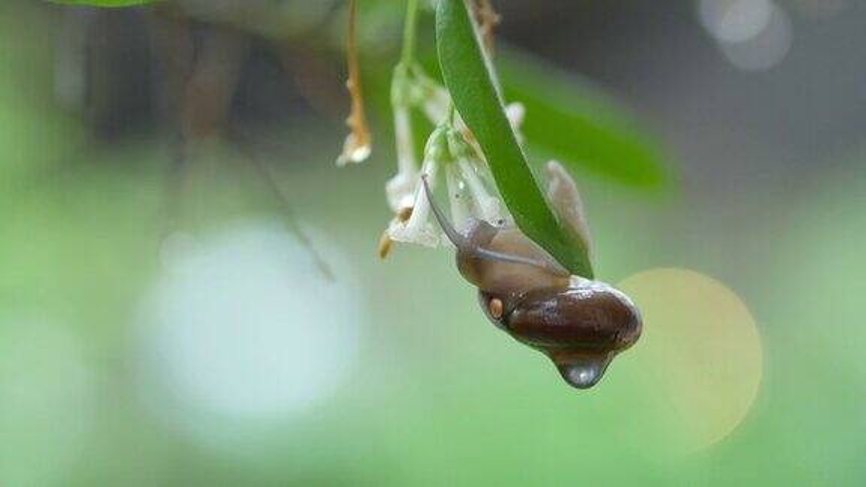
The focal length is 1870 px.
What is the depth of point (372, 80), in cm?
21.8
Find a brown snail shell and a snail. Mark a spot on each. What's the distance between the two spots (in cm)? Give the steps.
Brown snail shell: at (572, 326), depth ≈ 14.3 cm
Snail: at (546, 289), depth ≈ 14.7 cm
Gap in the image plane ≈ 0.3 cm
Depth gap = 14.7 − 14.3 = 0.4 cm
Total distance = √(gap in the image plane² + depth gap²) = √(0.3² + 0.4²) = 0.5 cm
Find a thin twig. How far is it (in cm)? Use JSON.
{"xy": [280, 199], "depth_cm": 19.8}
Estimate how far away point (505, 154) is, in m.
0.130
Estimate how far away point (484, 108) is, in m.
0.130
